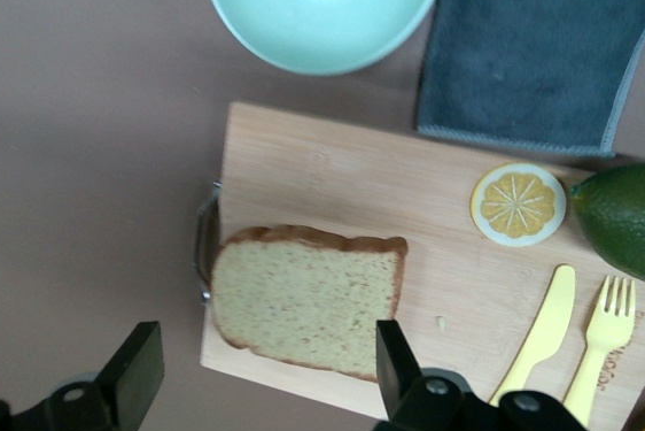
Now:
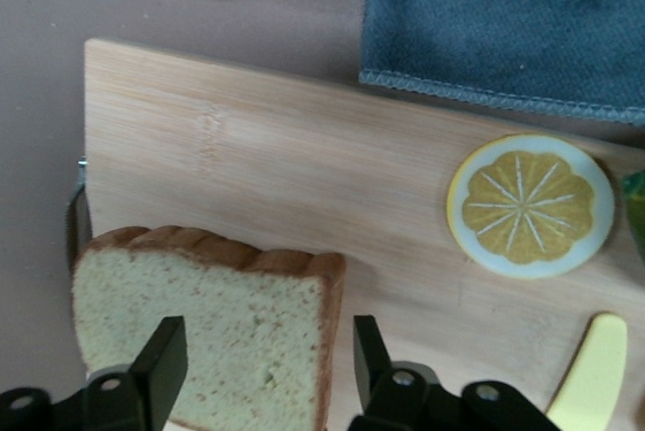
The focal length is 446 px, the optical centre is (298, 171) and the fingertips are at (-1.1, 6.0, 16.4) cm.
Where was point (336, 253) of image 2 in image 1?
[400, 237]
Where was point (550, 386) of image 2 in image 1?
[532, 313]
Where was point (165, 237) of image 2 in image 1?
[287, 232]
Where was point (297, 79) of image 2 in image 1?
[379, 130]
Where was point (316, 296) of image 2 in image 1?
[392, 264]
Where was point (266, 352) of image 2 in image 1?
[356, 304]
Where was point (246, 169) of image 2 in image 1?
[341, 186]
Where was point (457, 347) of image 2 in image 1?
[475, 293]
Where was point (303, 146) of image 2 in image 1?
[381, 171]
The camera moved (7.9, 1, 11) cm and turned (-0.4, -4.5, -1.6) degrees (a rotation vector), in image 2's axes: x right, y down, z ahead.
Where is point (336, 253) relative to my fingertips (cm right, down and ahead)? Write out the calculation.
In image 1: (400, 237)
Lens distortion: small
Corrected for the turn = (400, 237) rotated by (0.4, 4.5, 1.6) degrees = (436, 239)
Shift in x = 436 - 336 = 100 px
Pixels from centre = 436 - 298 = 138 px
Depth = (focal length * move right - pixels from centre * move ahead) / shift = (446 * 7.9 - 138 * 11) / 100 = (3523.4 - 1518) / 100 = 2005.4 / 100 = 20.1 cm
Right of the camera = (x - centre x) * depth / focal length = (336 - 298) * 20.1 / 446 = 1.7 cm
Down from the camera = (y - centre y) * depth / focal length = (253 - 171) * 20.1 / 446 = 3.7 cm
From the fingertips = (right, down, depth) - fingertips = (1.7, 3.7, 20.1) - (-1.1, 6.0, 16.4) = (2.8, -2.3, 3.7) cm
Would closing now pinch that exact spot? no
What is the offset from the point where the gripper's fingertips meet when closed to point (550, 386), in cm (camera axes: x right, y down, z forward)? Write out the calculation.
In image 1: (532, 313)
Lens distortion: small
Corrected for the turn = (532, 313) rotated by (0.4, 4.5, 1.6) degrees = (574, 323)
Shift in y = 323 - 386 = -63 px
Pixels from centre = 323 - 171 = 152 px
Depth = (focal length * move down - pixels from centre * move ahead) / shift = (446 * 1 - 152 * 11) / (-63) = (446 - 1672) / (-63) = -1226 / (-63) = 19.5 cm
Right of the camera ≈ 11.2 cm
Down from the camera ≈ 9.5 cm
From the fingertips = (right, down, depth) - fingertips = (11.2, 9.5, 19.5) - (-1.1, 6.0, 16.4) = (12.3, 3.5, 3.1) cm
Would closing now pinch that exact spot? no
